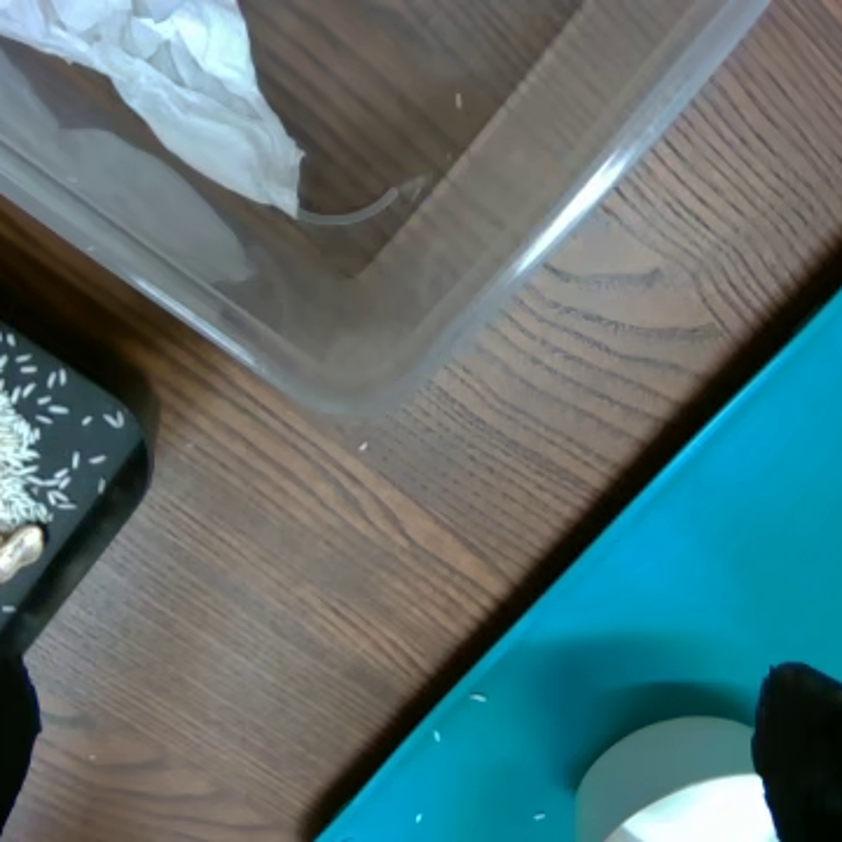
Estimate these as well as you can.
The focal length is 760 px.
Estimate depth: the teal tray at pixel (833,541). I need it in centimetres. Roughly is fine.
30
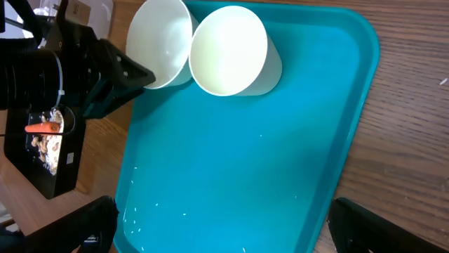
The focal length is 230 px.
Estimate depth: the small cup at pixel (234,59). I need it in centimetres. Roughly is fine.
19
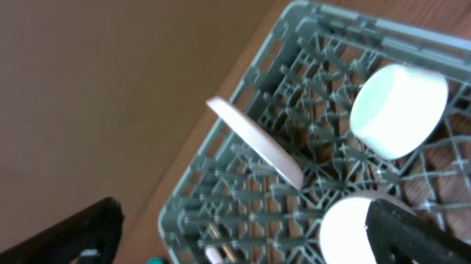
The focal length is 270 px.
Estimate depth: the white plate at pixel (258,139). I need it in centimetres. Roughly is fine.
31
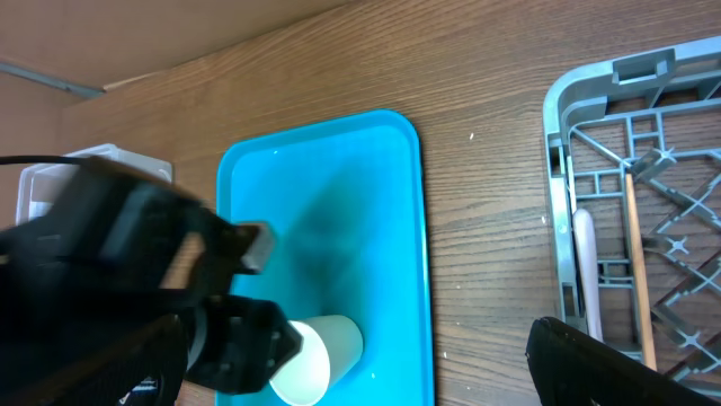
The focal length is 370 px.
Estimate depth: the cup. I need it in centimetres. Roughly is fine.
33
